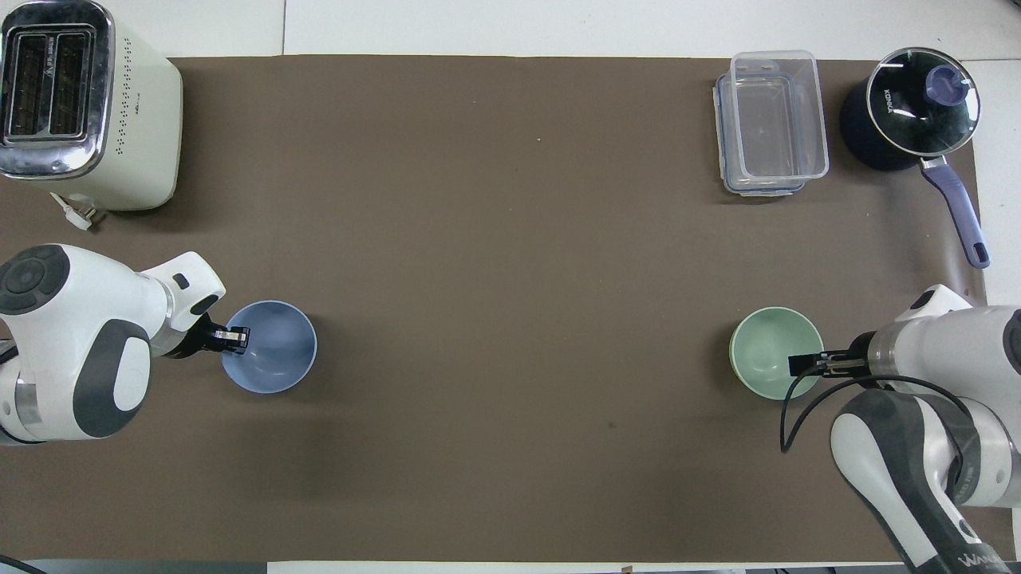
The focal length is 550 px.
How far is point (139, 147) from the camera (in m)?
0.774
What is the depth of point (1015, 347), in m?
0.436
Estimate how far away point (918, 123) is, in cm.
87.3
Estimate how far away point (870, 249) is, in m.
0.863
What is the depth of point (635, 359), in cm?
84.6
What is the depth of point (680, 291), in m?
0.854
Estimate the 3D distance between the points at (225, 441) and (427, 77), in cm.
65.0
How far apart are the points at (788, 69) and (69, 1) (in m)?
1.193
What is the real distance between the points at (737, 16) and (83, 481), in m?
1.266
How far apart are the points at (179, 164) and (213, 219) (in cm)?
10.0
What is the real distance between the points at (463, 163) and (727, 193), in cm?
42.6
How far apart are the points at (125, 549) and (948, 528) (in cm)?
100.6
